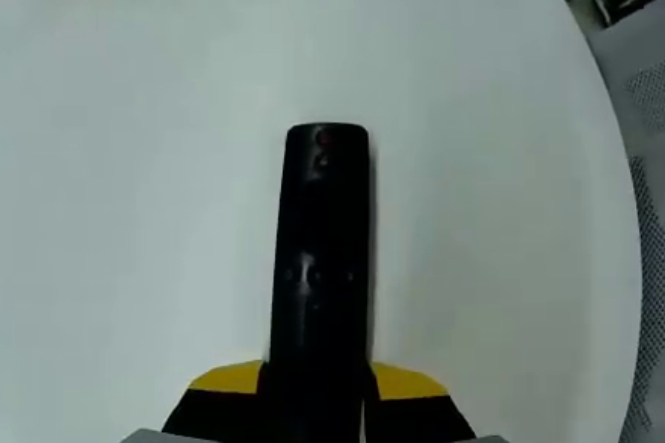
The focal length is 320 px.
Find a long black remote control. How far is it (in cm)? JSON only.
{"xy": [316, 368], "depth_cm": 10.6}
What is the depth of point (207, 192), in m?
0.15
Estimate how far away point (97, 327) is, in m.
0.13
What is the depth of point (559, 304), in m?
0.13
